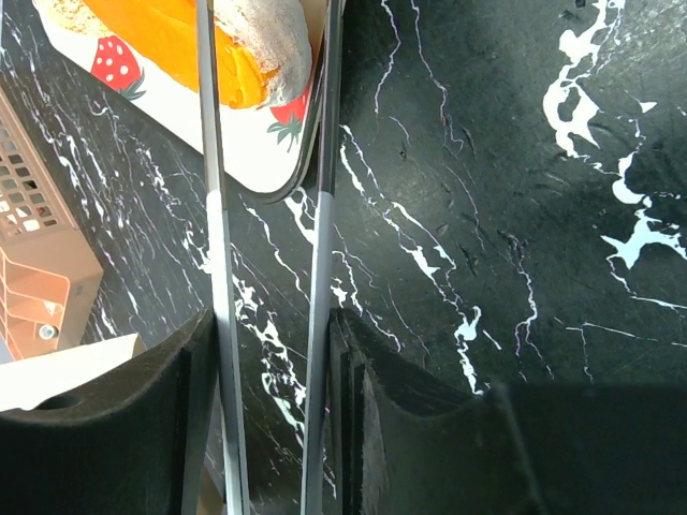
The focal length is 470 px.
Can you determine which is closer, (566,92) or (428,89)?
(566,92)

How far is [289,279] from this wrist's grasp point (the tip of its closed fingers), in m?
0.162

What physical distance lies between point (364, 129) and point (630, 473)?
213mm

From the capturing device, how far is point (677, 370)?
0.179 meters

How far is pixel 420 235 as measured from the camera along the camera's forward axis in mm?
230

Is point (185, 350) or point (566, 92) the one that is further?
point (566, 92)

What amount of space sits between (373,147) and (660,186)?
0.117 metres

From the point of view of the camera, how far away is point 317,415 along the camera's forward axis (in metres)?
0.135

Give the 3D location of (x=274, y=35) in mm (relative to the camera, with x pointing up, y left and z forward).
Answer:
(89, 28, 185)

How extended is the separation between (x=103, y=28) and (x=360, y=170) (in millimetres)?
221

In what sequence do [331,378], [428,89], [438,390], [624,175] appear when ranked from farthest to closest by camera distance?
[428,89] → [624,175] → [331,378] → [438,390]

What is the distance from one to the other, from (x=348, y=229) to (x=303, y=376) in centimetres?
13.2

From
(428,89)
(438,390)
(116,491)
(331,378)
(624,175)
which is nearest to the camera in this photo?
(116,491)

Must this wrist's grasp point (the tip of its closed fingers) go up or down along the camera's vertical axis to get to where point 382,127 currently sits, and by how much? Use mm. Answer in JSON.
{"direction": "up", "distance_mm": 80}

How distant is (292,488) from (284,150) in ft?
0.987

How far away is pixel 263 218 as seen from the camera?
30.6 centimetres

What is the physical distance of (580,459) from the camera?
0.033 meters

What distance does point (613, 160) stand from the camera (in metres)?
0.169

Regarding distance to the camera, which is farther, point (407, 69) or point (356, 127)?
point (356, 127)

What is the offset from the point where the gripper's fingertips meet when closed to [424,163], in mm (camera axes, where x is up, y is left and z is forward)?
(61, -59, 69)

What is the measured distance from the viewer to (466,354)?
23.7cm

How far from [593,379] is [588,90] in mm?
113

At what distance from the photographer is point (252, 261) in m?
0.330

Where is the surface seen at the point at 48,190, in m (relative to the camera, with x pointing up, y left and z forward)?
(0.085, 0.372, 0.553)

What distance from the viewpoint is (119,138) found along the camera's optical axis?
0.403 meters

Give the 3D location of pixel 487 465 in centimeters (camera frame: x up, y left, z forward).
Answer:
(-1.9, -1.3, 4.4)

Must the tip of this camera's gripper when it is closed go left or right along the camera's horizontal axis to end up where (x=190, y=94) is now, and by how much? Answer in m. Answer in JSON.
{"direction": "left", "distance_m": 0.081}
